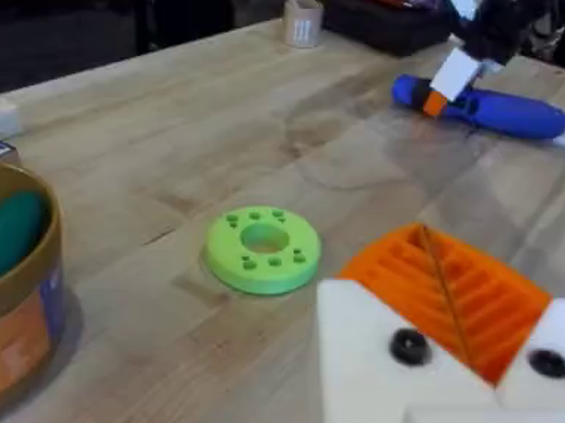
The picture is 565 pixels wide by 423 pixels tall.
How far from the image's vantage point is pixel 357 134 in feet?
2.012

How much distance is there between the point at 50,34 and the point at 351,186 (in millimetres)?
2825

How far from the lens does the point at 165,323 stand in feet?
1.184

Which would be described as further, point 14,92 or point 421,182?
point 14,92

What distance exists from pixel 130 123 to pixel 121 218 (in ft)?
0.562

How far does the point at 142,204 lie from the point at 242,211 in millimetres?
93

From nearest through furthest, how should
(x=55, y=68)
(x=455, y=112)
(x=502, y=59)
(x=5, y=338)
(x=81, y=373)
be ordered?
(x=5, y=338), (x=81, y=373), (x=502, y=59), (x=455, y=112), (x=55, y=68)

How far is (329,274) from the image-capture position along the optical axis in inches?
16.42

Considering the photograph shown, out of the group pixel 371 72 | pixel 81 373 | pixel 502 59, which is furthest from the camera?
pixel 371 72

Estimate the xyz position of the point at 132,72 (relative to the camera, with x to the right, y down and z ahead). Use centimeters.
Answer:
(-19.1, -17.6, 68.8)

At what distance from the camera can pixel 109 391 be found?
0.315 metres

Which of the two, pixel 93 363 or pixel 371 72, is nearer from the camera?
pixel 93 363

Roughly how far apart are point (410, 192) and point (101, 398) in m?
0.340

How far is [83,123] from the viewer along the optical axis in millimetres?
574

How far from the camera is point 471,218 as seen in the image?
50.0cm

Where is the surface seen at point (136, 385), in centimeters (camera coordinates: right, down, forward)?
(-8.7, 10.4, 32.0)

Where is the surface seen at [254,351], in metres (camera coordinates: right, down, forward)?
(-0.018, 0.091, 0.348)

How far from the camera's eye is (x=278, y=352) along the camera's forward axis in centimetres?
35.0

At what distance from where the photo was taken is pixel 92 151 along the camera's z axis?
0.529 m

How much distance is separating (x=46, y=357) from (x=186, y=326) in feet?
0.290

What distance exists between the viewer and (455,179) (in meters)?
0.555

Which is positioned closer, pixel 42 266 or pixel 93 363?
pixel 42 266

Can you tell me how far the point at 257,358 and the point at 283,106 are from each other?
0.383 m
